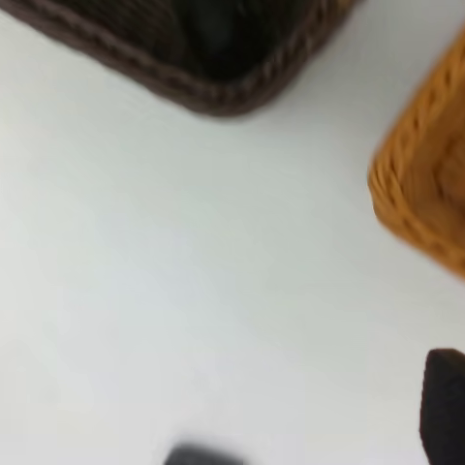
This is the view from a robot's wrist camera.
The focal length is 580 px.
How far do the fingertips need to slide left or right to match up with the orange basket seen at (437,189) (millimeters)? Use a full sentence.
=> Compared with the fingertips, the orange basket seen at (437,189) sits off to the side by 125 millimetres to the right.
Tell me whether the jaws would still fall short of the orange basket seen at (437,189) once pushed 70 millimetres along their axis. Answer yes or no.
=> Yes.
